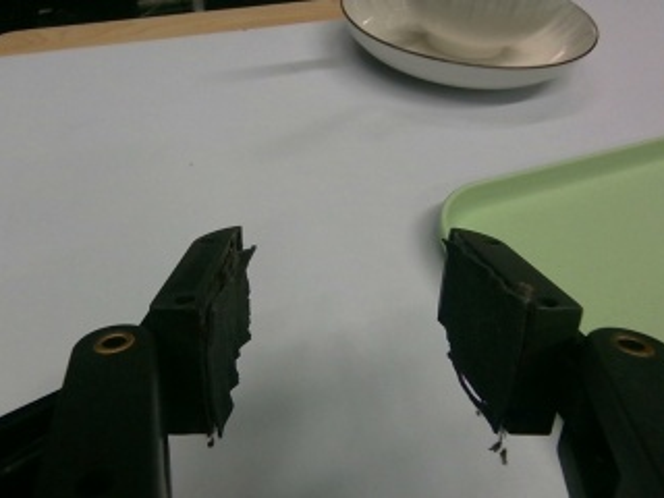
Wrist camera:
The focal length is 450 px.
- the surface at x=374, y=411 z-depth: 16.0 centimeters
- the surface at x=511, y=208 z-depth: 23.4 centimeters
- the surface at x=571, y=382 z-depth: 7.7 centimeters
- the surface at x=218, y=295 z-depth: 8.3 centimeters
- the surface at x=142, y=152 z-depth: 24.5 centimeters
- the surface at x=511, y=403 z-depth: 8.2 centimeters
